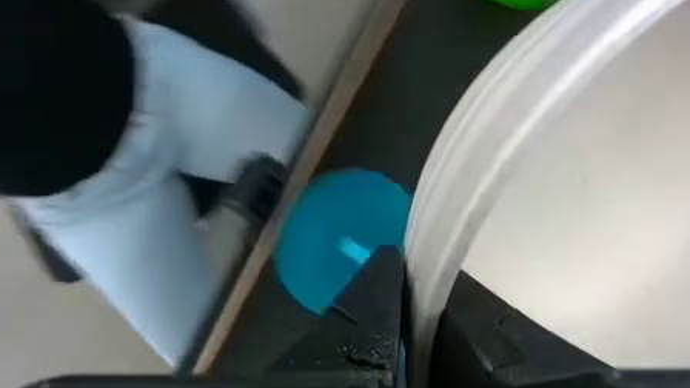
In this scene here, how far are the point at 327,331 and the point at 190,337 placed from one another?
0.426 metres

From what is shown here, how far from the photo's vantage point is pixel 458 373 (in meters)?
0.072

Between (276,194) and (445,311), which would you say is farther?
(276,194)

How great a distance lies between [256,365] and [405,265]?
366 mm

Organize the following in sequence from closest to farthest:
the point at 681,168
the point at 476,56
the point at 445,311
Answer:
1. the point at 445,311
2. the point at 681,168
3. the point at 476,56

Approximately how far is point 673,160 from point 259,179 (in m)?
0.347

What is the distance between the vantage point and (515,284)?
13.3cm

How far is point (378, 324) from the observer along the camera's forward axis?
7.0 cm

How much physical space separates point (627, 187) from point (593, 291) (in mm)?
32

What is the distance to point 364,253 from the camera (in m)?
0.430

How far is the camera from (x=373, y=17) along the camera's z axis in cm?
53.5

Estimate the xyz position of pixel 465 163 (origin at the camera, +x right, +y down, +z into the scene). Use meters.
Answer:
(0.020, -0.005, 0.083)

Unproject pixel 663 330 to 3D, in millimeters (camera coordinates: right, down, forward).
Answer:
(97, 41, 147)

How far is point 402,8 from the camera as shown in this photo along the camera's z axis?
52.9 centimetres

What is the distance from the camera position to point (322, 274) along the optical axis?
431 millimetres

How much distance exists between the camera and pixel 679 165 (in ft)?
0.440

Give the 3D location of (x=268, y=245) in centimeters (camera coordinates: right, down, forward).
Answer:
(-6.9, 4.7, 46.6)

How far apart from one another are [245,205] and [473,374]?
0.381 metres

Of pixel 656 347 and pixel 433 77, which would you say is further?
pixel 433 77

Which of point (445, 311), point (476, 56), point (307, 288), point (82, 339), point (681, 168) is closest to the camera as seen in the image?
point (445, 311)

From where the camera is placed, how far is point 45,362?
1.491m

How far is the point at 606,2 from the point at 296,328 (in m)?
0.387

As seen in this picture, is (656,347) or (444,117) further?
(444,117)
